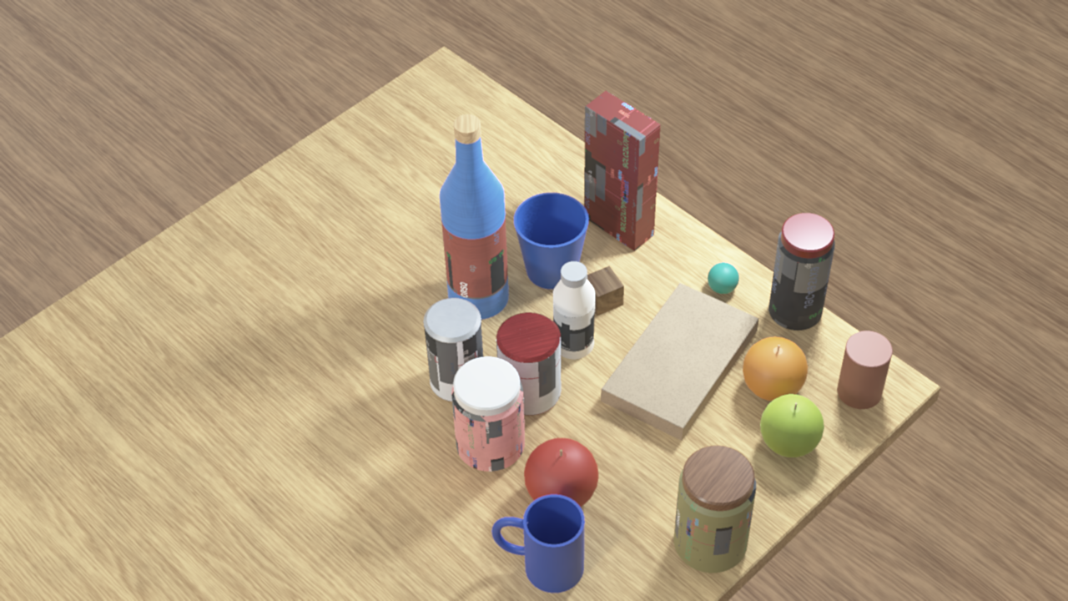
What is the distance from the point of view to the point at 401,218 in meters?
2.17

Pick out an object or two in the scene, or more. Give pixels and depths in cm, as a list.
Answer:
- cup (550,229): 209.5 cm
- cylinder (864,370): 189.8 cm

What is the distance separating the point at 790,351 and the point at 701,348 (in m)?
0.11

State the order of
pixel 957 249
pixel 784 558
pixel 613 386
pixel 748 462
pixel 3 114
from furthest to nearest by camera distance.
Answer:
1. pixel 3 114
2. pixel 957 249
3. pixel 784 558
4. pixel 613 386
5. pixel 748 462

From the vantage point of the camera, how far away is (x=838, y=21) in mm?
3673

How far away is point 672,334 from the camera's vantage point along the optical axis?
200.1 centimetres

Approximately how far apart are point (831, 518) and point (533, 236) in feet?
3.35

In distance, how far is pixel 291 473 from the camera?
6.274ft

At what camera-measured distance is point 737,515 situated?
5.675 ft

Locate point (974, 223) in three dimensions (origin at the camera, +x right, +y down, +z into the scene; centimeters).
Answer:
(87.3, -15.3, 328.1)

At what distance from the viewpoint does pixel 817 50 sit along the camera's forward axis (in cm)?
361.3

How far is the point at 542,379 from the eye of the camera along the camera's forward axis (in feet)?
6.25

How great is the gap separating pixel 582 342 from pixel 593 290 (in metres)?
0.07

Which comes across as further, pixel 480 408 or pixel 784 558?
pixel 784 558

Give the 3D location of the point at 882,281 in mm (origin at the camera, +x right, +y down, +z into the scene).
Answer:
(672, -36, 3188)

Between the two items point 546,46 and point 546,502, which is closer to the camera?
point 546,502

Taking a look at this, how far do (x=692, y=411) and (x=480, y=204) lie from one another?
346 mm

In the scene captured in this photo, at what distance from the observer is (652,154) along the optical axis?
6.598 feet
